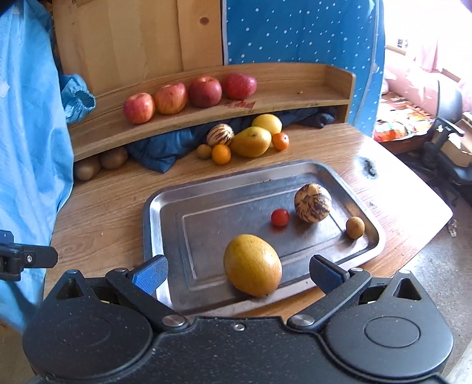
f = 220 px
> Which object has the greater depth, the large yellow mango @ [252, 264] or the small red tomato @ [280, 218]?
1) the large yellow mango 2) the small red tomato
2) the small red tomato
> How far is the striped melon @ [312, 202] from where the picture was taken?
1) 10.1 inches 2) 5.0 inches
1) 10.1 inches
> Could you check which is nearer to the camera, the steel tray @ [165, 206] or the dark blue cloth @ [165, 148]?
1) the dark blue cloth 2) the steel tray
2) the steel tray
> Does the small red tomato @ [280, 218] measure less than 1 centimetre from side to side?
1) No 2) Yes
1) No
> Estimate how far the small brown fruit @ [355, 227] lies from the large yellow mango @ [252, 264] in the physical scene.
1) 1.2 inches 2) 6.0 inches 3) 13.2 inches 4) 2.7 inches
2) 6.0 inches
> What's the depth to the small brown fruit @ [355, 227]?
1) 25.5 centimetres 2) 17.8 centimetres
1) 25.5 centimetres
